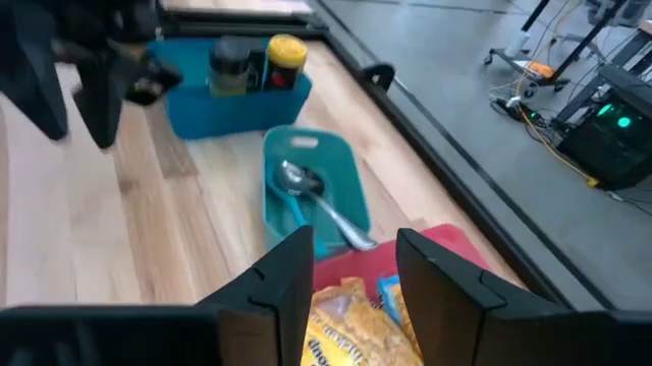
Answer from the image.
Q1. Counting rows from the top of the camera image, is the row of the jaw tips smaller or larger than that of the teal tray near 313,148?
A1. larger

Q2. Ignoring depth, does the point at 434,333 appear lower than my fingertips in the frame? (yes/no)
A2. yes

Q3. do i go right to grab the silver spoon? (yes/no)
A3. no

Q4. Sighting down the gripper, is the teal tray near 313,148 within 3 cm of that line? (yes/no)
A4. no

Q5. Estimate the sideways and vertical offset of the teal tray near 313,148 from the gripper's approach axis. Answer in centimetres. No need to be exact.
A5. left: 3 / down: 5

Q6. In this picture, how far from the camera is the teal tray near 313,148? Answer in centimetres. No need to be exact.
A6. 42

